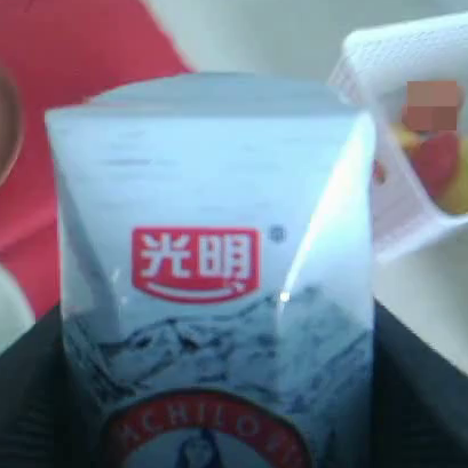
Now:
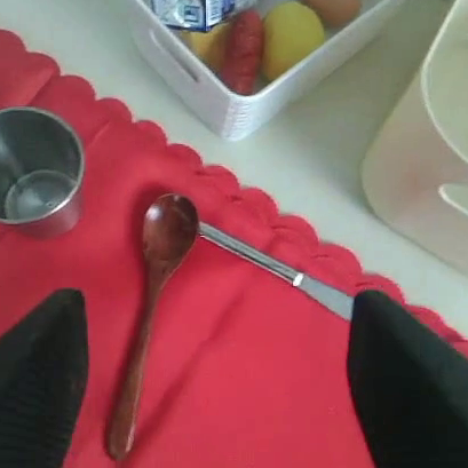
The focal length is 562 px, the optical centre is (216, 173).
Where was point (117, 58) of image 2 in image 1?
hidden
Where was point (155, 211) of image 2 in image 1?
hidden
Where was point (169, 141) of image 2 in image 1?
hidden
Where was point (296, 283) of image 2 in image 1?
hidden
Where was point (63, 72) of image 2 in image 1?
hidden
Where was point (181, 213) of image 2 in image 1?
hidden
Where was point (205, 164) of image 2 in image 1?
hidden
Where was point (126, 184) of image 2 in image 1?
hidden
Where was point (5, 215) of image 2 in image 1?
hidden
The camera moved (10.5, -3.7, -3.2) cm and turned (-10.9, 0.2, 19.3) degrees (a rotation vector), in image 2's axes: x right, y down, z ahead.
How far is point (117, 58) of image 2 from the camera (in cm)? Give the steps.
Same point in image 1: hidden, so can't triangulate
Depth ≈ 47.8 cm
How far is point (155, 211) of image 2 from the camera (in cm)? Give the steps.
Same point in image 1: hidden, so can't triangulate
Depth ≈ 41.1 cm
